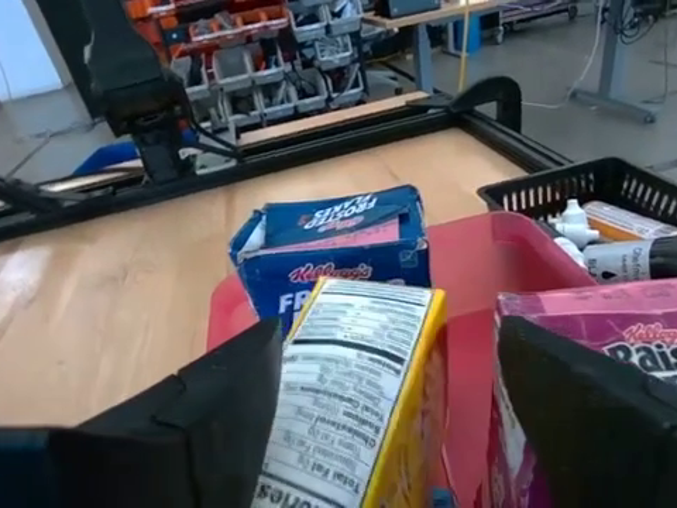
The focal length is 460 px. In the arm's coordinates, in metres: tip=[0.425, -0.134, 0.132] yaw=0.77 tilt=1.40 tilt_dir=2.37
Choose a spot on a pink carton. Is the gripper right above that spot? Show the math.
Pink carton: at (660, 359)
Spot straight below the gripper: (396, 377)
Error right in the image ≈ 0.060 m
Error up in the image ≈ -0.007 m, ignoring height (the point only appears above the landing spot because of the viewpoint)
Image right, in the arm's axes = (cos(yaw), sin(yaw)) = (cos(0.77), sin(0.77)) = (0.718, 0.696)
Image up, in the arm's axes = (-sin(yaw), cos(yaw)) = (-0.696, 0.718)
Move = error right × image right + error up × image up = 0.060 × (0.718, 0.696) + (-0.007) × (-0.696, 0.718) = (0.048, 0.037) m
Goal = tip + move = (0.425, -0.134) + (0.048, 0.037) = (0.473, -0.097) m
Distance to move = √(0.048² + 0.037²) = 0.061 m
Lined up (within 0.02 m)? 0.061 ≥ 0.02, so no
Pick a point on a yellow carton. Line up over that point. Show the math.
Yellow carton: at (343, 395)
Spot straight below the gripper: (396, 377)
Error right in the image ≈ -0.014 m
Error up in the image ≈ -0.006 m
Image right, in the arm's axes = (cos(yaw), sin(yaw)) = (cos(0.77), sin(0.77)) = (0.718, 0.696)
Image up, in the arm's axes = (-sin(yaw), cos(yaw)) = (-0.696, 0.718)
Move = error right × image right + error up × image up = -0.014 × (0.718, 0.696) + (-0.006) × (-0.696, 0.718) = (-0.006, -0.014) m
Goal = tip + move = (0.425, -0.134) + (-0.006, -0.014) = (0.419, -0.148) m
Distance to move = √((-0.006)² + (-0.014)²) = 0.015 m
Already lined up (within 0.02 m)? 0.015 < 0.02, so yes
